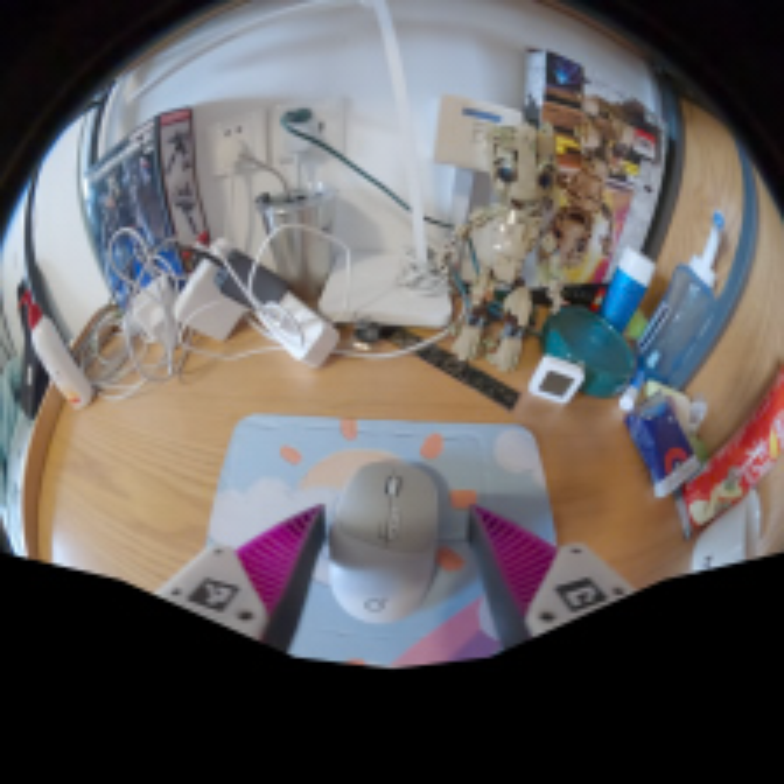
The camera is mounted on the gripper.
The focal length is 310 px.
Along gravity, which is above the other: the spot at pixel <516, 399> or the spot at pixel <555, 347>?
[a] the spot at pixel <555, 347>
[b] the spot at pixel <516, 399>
a
